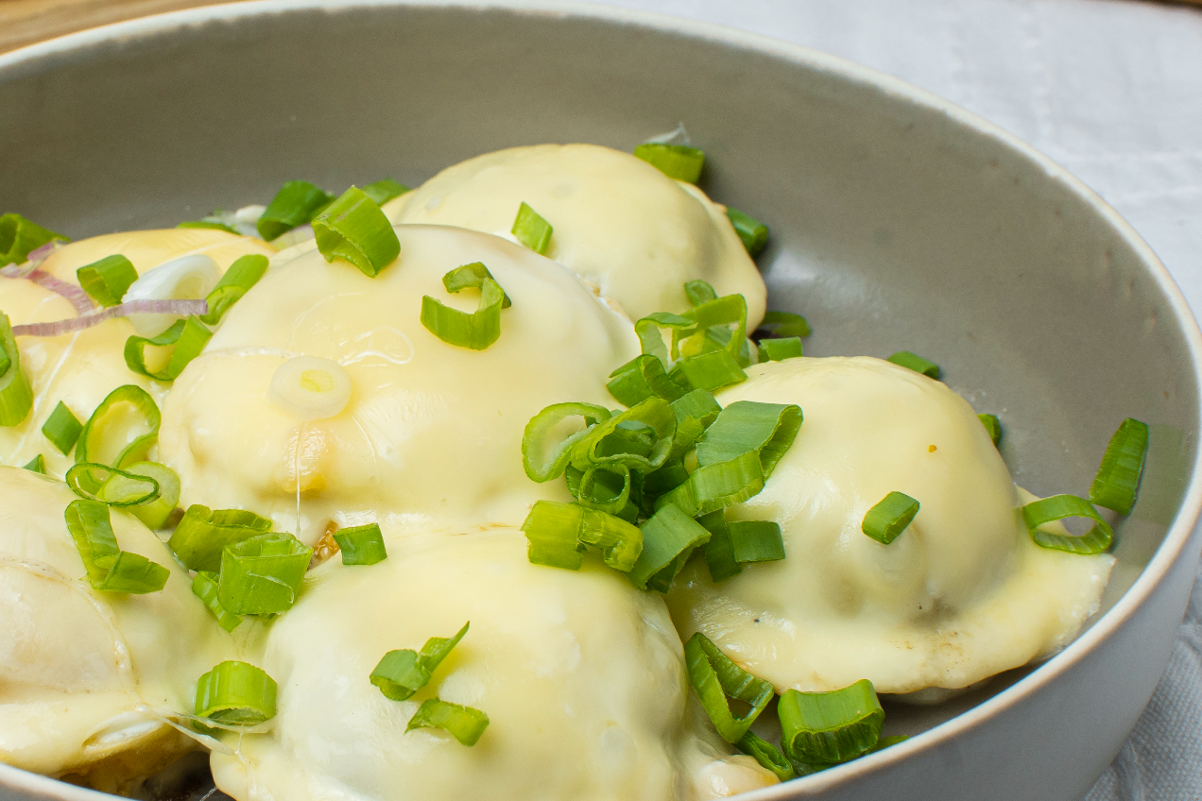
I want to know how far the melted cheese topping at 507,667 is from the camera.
Roughly 0.226 metres.
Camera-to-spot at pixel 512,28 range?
Depth: 0.346 metres.
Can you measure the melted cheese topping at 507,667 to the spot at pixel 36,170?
About 0.163 metres apart.
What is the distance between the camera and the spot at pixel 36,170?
0.343 metres.
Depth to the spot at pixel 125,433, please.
0.277 metres or so.
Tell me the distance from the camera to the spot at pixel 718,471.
Around 0.244 metres.
